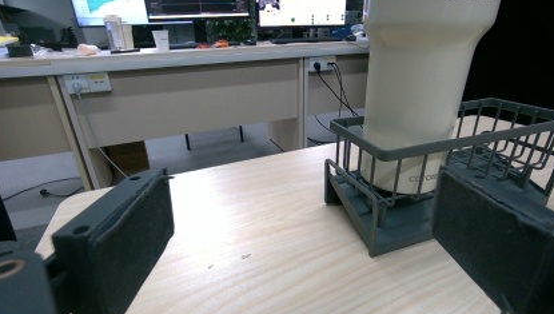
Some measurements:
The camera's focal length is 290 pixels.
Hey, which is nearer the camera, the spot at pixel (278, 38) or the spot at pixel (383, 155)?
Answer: The spot at pixel (383, 155) is nearer.
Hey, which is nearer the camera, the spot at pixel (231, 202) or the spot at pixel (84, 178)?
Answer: The spot at pixel (231, 202) is nearer.
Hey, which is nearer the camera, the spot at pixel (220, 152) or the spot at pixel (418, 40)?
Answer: The spot at pixel (418, 40) is nearer.
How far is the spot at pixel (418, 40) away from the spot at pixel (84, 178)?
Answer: 1675 millimetres or so.
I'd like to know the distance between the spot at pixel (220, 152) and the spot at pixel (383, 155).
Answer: Approximately 2006 millimetres.
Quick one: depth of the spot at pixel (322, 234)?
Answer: Depth: 298 millimetres.
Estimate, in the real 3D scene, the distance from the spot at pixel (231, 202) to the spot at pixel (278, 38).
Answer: Approximately 1795 millimetres.
